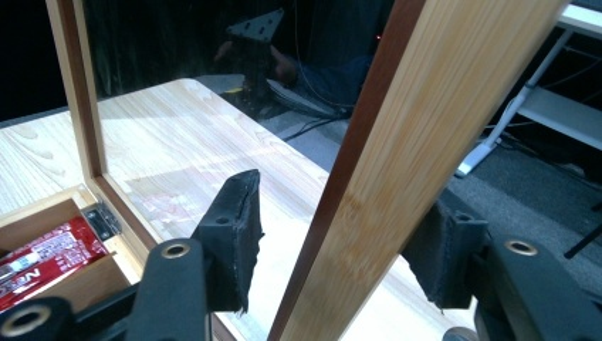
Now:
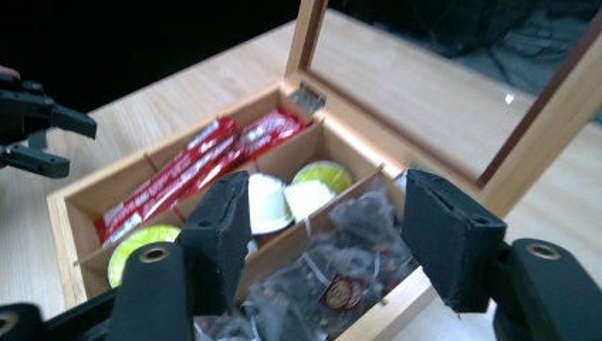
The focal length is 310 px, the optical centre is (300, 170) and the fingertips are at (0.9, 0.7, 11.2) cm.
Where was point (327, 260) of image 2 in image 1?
out of view
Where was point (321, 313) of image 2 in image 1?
out of view
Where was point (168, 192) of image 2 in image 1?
out of view
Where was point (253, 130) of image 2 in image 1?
[21, 256]
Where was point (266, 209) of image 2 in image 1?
out of view
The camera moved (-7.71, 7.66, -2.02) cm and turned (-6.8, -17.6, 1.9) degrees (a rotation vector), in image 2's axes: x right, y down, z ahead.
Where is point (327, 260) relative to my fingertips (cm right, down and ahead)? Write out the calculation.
In image 1: out of view, so can't triangulate
Estimated depth ≈ 18.7 cm
Right of the camera = (x - centre x) · depth / focal length = (327 - 300) · 18.7 / 310 = 1.6 cm
Down from the camera = (y - centre y) · depth / focal length = (260 - 170) · 18.7 / 310 = 5.4 cm
Offset = (right, down, depth) - fingertips = (1.6, 5.4, 18.7) - (0.9, 0.7, 11.2) = (0.7, 4.7, 7.5) cm
Between the fingers? no
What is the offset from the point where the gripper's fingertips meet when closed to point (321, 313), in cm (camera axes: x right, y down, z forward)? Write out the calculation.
In image 1: out of view, so can't triangulate
Estimated depth ≈ 17.8 cm
Right of the camera = (x - centre x) · depth / focal length = (321 - 300) · 17.8 / 310 = 1.2 cm
Down from the camera = (y - centre y) · depth / focal length = (313 - 170) · 17.8 / 310 = 8.2 cm
Offset = (right, down, depth) - fingertips = (1.2, 8.2, 17.8) - (0.9, 0.7, 11.2) = (0.3, 7.5, 6.6) cm
Between the fingers? no
